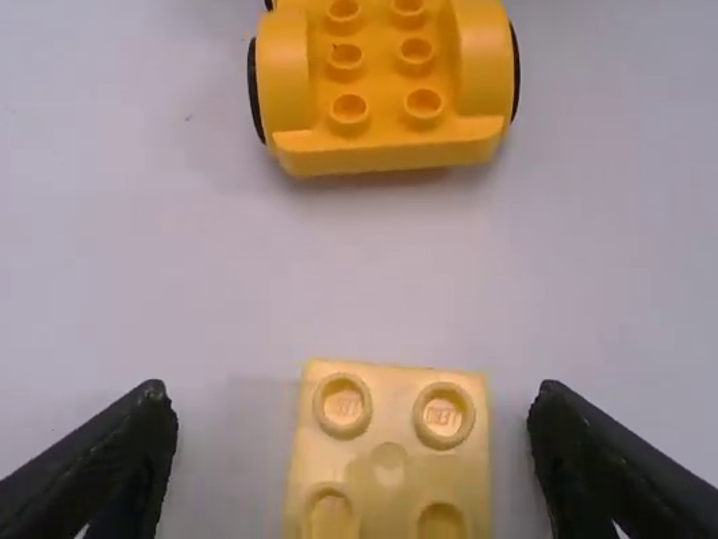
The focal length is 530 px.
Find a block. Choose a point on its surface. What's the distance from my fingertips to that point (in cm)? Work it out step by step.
Where the fingertips would meet: at (349, 411), depth: about 9.5 cm
Block: at (391, 443), depth: about 8.3 cm
Forward = object depth - fingertip depth = 8.3 - 9.5 = -1.2 cm
Right of the fingertips: about 0.6 cm
Down from the fingertips: about 0.1 cm
Total distance = sqrt(forward^2 + right^2 + down^2) = sqrt((-1.2)^2 + 0.6^2 + 0.1^2) = 1.3 cm
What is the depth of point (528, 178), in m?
0.130
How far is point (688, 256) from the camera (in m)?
0.118
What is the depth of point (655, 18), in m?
0.155
